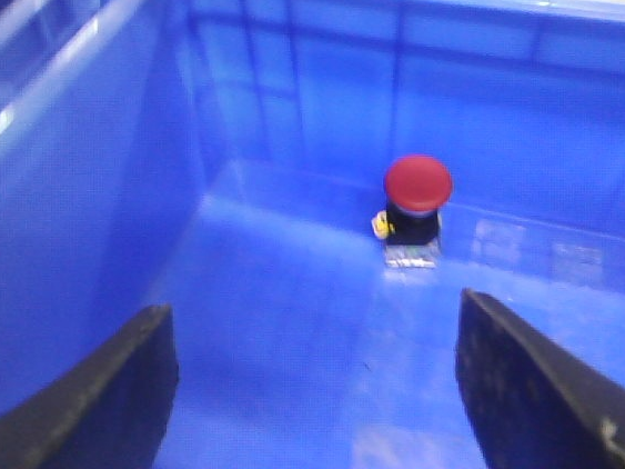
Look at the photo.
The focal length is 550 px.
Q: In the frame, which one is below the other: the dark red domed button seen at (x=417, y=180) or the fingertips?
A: The fingertips appear below the dark red domed button seen at (x=417, y=180) in the frame.
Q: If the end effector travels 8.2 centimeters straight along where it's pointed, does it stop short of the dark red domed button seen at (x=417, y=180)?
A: Yes
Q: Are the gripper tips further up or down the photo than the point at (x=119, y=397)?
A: The gripper tips are further up in the photo.
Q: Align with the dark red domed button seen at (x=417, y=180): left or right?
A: For the dark red domed button seen at (x=417, y=180), it's right.
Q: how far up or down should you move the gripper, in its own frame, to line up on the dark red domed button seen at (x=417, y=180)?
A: For the arm to point straight at the dark red domed button seen at (x=417, y=180), its up/down shift in the gripper frame is 3.4 centimeters down.
